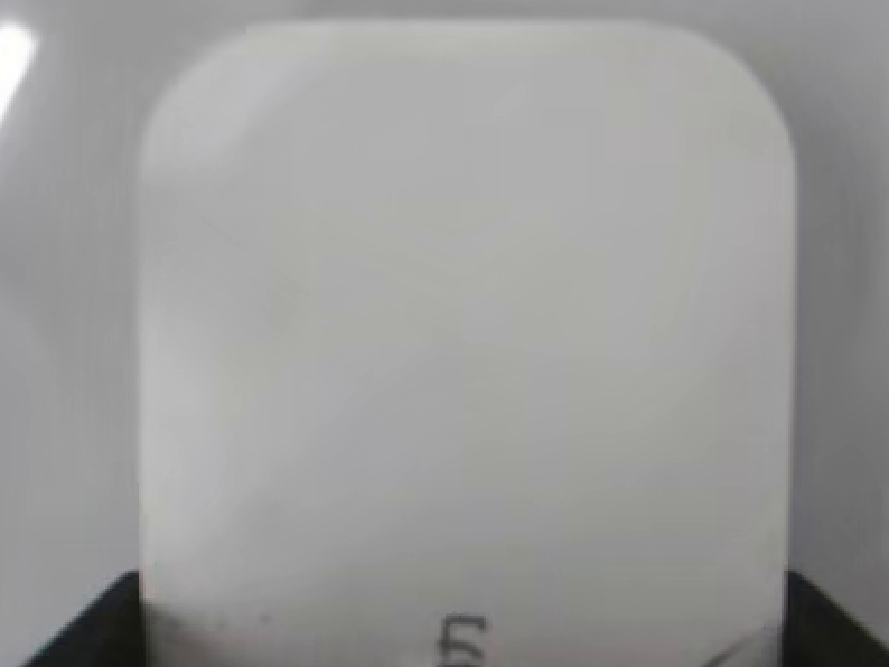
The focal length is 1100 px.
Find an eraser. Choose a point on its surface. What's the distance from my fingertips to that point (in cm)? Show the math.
Where the fingertips would meet: at (456, 639), depth ≈ 12.1 cm
Eraser: at (469, 475), depth ≈ 10.8 cm
Ahead = object depth − fingertip depth = 10.8 − 12.1 = -1.3 cm
Right of the fingertips ≈ 0.1 cm
Down from the fingertips ≈ -1.9 cm
Straight-line distance = √(ahead² + right² + down²) = √((-1.3)² + 0.1² + (-1.9)²) = 2.3 cm
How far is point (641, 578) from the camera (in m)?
0.109
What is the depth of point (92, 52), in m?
0.148
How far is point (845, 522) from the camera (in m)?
0.143
